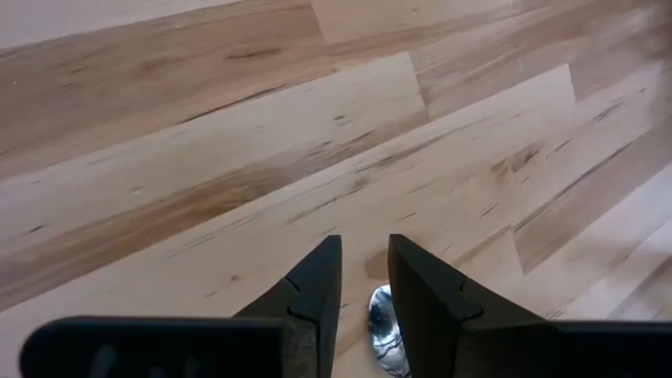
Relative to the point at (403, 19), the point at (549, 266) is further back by 66 mm.
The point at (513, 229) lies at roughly 239 mm from the camera.
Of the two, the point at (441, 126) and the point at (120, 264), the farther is the point at (441, 126).
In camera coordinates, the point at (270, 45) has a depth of 160 mm.
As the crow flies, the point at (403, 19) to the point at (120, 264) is 187 mm.
